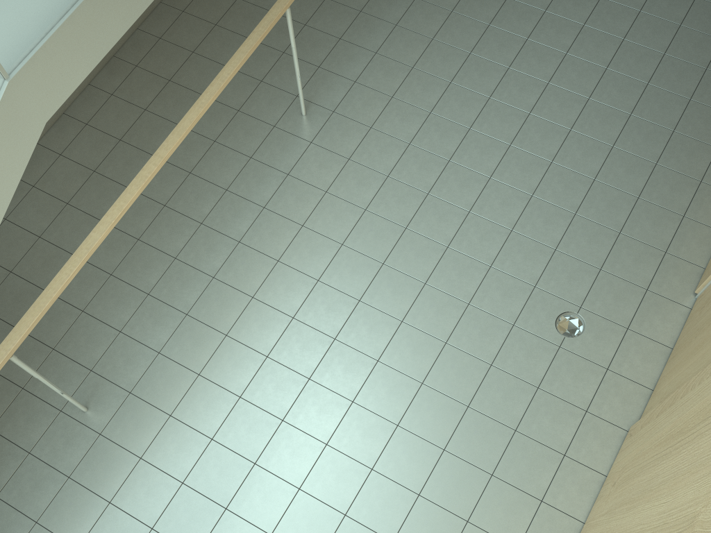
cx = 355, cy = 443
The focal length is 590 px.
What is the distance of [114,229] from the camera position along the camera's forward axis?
13.8 ft

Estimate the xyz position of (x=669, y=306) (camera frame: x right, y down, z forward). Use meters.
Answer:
(2.03, -0.88, 3.81)

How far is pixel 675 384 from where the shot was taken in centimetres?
323

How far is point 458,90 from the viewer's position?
4.41 m

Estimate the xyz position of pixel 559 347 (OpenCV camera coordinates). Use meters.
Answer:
(1.30, -0.61, 3.77)

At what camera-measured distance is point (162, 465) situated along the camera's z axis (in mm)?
3657

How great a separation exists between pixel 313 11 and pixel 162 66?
1.28 meters

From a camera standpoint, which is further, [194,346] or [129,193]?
[194,346]

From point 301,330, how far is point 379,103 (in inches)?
76.7

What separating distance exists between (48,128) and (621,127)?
4.25 m

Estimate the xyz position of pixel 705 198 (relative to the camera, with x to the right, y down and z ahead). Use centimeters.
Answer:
(239, -168, 404)

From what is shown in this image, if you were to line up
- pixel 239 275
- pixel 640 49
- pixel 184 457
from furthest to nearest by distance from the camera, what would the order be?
1. pixel 640 49
2. pixel 239 275
3. pixel 184 457

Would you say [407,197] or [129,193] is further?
[407,197]

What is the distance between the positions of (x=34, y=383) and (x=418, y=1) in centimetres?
416

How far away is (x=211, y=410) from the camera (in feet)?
12.3

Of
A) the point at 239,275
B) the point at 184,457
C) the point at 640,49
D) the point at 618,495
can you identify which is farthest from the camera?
the point at 640,49

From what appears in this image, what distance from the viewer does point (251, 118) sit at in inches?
174

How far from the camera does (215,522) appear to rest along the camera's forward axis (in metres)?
3.53

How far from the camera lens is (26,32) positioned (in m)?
2.44

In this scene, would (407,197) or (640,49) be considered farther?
(640,49)

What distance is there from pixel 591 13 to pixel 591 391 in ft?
10.4

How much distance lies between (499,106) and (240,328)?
2.55 metres

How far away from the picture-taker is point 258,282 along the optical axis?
4.01m
